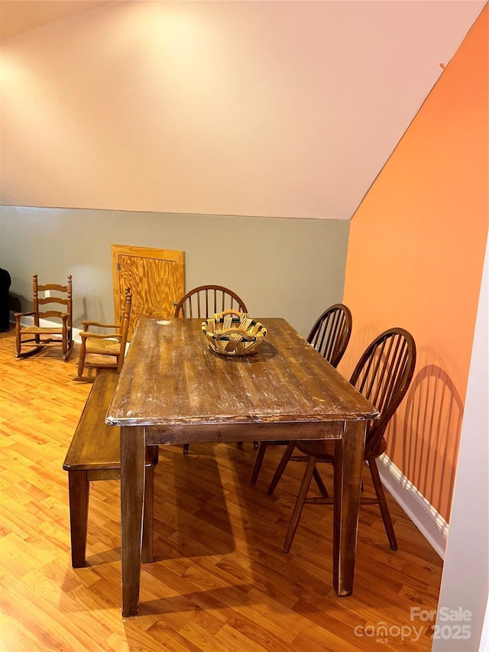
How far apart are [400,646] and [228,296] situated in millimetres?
2383

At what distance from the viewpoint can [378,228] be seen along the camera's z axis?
259cm

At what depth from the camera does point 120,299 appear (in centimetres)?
401

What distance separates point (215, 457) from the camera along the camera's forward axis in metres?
2.57

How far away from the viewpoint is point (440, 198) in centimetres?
197

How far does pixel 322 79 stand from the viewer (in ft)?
7.36

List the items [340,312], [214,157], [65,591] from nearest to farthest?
[65,591] < [340,312] < [214,157]

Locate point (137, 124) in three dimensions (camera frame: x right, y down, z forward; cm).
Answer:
(-67, -126, 296)

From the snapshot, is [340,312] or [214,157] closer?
[340,312]

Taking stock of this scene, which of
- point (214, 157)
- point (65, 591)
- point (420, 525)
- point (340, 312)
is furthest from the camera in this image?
point (214, 157)

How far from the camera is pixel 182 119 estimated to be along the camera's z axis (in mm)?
2773

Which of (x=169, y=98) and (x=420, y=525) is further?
(x=169, y=98)

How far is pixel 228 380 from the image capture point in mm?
1721

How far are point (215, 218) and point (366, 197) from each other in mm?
1089

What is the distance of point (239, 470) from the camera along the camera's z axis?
8.04 ft

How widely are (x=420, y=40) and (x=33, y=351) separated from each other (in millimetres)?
3586

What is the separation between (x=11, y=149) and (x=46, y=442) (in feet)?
8.42

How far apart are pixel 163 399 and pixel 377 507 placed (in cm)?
128

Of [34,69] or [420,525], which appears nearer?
[420,525]

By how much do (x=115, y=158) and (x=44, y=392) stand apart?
67.0 inches

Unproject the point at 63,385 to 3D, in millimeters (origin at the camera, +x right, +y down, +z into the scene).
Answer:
(-1307, 429, 3422)

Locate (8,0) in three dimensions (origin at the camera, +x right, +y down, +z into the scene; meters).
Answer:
(-1.25, -1.72, 2.51)

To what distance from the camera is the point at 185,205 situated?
11.3 feet
